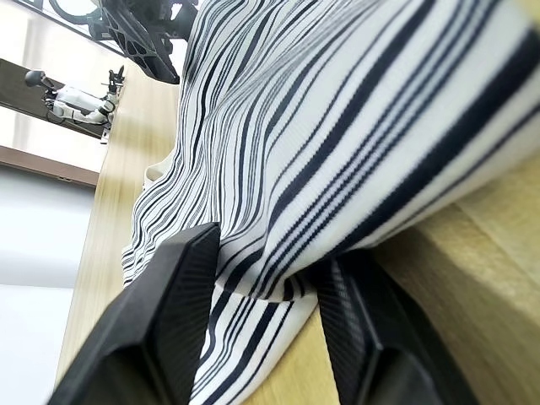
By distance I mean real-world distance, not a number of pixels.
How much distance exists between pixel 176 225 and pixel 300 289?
155 mm

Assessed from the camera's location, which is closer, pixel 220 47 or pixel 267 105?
pixel 267 105

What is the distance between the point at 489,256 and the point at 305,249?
0.142ft

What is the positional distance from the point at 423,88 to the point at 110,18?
0.795 ft

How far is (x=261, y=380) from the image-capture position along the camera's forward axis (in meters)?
0.103

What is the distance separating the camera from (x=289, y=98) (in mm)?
90

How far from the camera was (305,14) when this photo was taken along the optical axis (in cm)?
11.7

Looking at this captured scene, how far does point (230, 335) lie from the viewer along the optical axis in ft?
0.384

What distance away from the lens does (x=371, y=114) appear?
0.216 ft

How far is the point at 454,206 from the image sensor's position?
67mm

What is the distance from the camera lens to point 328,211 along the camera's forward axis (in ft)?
0.219

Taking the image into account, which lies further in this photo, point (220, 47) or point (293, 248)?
point (220, 47)

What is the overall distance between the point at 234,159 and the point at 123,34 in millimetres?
168

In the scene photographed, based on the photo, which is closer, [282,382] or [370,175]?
[370,175]

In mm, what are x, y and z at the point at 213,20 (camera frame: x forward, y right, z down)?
(188, -43, -145)

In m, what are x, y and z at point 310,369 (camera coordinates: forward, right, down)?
(0.088, 0.013, 0.052)

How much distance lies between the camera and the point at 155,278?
2.45 inches
